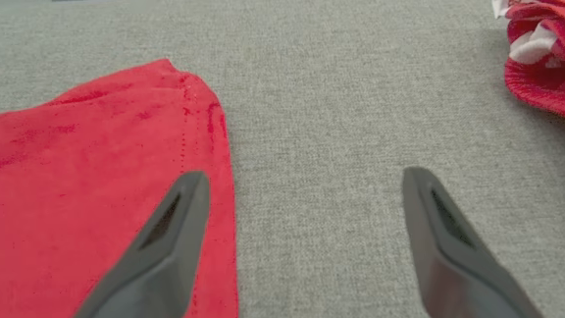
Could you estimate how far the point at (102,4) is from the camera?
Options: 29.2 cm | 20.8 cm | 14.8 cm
29.2 cm
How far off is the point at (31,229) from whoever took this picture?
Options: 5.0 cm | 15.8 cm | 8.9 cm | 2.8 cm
15.8 cm
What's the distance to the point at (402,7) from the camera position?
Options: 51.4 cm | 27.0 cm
27.0 cm
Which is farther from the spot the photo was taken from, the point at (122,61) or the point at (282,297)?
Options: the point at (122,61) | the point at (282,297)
the point at (122,61)
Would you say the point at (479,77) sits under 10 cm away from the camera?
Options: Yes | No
No
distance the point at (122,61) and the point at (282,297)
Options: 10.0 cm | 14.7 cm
14.7 cm
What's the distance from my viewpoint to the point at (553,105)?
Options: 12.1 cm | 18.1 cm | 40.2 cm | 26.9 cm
18.1 cm
